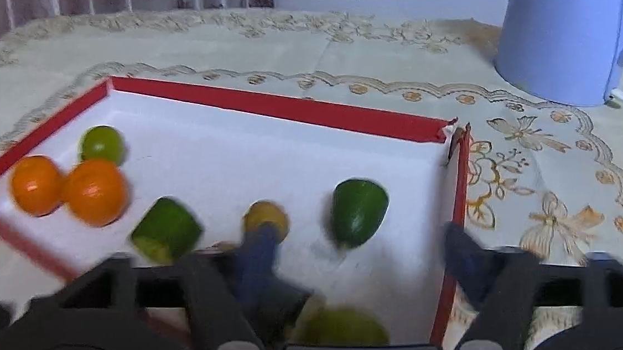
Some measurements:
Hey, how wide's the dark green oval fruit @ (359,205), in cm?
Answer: I'd estimate 3.0 centimeters.
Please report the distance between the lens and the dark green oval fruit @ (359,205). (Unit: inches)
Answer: 8.7 inches or so.
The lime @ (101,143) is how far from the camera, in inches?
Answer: The camera is 9.9 inches from the lime @ (101,143).
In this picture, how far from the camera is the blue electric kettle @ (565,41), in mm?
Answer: About 379 millimeters.
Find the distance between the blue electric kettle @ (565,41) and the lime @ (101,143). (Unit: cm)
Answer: Straight line: 42.4 centimeters.
